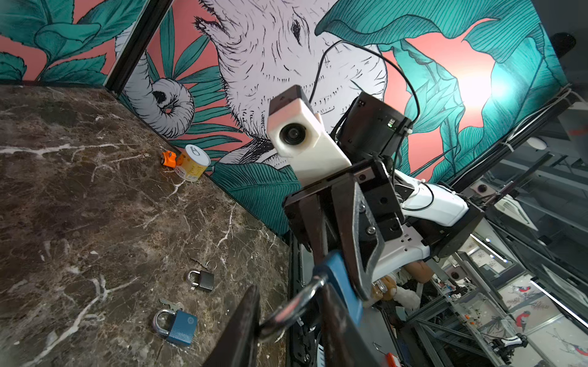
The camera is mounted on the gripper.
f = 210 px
[request] distance from camera to the loose key at x=169, y=304? Give it in centimeters. Use a full sentence.
[reply] From where the picture was taken, the loose key at x=169, y=304 is about 32.7 centimetres away.
[request] What's the depth of the shackle at x=296, y=305 in this frame? Give it in centimeters. Use a full sentence.
[reply] The camera is separated from the shackle at x=296, y=305 by 8.5 centimetres.
[request] the depth at the point at x=236, y=26? Give it in centimeters. Use a full sentence.
[reply] The point at x=236, y=26 has a depth from the camera of 58.9 centimetres.
[request] How far do you reckon the shackle at x=296, y=305 is from the loose key at x=169, y=304? Give it in centimeters. Use a full sentence.
[reply] The direct distance between the shackle at x=296, y=305 and the loose key at x=169, y=304 works out to 33.7 centimetres.
[request] Tell me if the point at x=118, y=119 is farther away than the point at x=254, y=176.
[reply] no
